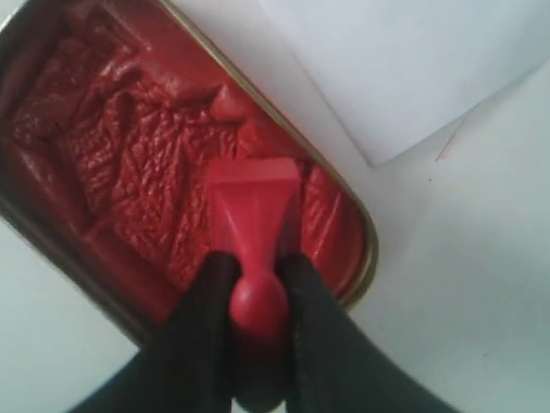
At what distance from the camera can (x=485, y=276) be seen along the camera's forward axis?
0.625 ft

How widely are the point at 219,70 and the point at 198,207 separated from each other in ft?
0.153

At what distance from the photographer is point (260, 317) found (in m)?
0.101

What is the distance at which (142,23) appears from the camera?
168 mm

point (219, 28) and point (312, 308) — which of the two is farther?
point (219, 28)

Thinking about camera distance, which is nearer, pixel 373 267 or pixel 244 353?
pixel 244 353

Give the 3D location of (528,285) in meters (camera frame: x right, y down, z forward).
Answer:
(0.087, 0.027, 0.191)

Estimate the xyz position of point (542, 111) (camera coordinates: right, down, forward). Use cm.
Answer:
(8.8, -3.1, 18.0)

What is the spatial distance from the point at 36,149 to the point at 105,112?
27 millimetres

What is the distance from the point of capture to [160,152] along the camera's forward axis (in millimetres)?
178

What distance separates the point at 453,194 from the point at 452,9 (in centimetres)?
6.1

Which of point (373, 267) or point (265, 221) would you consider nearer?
point (265, 221)

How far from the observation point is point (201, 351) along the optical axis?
0.089 metres

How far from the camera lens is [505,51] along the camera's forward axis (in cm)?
17.6

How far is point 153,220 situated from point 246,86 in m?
0.056

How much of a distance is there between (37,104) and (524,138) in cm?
16.2

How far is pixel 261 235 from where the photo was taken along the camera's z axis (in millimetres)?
109

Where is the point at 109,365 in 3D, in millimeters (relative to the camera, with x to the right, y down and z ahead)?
(-61, 58, 199)

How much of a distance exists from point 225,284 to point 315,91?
92 millimetres

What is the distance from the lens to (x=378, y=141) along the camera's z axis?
0.182m

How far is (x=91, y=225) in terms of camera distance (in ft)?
0.604
